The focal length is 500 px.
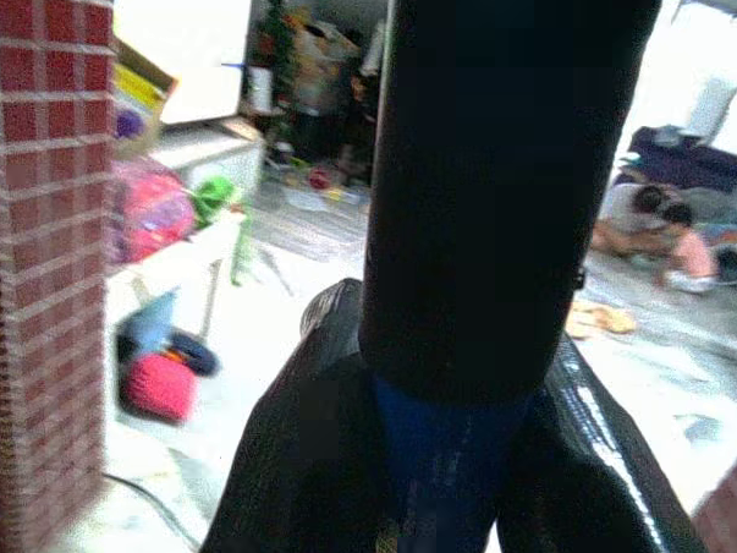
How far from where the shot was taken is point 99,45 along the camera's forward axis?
567mm

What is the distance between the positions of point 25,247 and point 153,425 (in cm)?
60.0

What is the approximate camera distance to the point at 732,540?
586mm

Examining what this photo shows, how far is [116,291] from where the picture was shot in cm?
81.9

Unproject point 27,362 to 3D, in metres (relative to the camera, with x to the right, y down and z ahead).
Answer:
(-0.423, 0.107, 0.622)

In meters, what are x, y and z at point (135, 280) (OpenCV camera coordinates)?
(-0.404, 0.007, 0.862)

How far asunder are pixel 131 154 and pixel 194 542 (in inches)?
27.35

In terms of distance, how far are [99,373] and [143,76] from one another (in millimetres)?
605

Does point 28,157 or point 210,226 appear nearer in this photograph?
point 28,157

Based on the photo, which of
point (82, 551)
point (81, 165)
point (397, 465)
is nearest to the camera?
point (397, 465)

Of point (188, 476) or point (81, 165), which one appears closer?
point (81, 165)

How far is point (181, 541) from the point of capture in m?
0.862

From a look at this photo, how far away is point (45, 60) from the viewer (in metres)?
0.509

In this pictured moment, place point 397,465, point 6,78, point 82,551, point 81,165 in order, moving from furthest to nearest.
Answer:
point 82,551 > point 81,165 > point 6,78 > point 397,465

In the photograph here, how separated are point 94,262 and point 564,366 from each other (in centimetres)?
73.4

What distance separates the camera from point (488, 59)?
0.175ft

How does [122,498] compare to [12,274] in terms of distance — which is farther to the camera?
[122,498]

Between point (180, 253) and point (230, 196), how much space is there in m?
0.182

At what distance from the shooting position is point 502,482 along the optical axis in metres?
0.065

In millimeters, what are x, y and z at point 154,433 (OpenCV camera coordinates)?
(-442, 324, 1030)

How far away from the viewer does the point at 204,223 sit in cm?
105.0

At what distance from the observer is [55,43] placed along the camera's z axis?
0.514 meters

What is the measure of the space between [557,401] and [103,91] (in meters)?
0.673
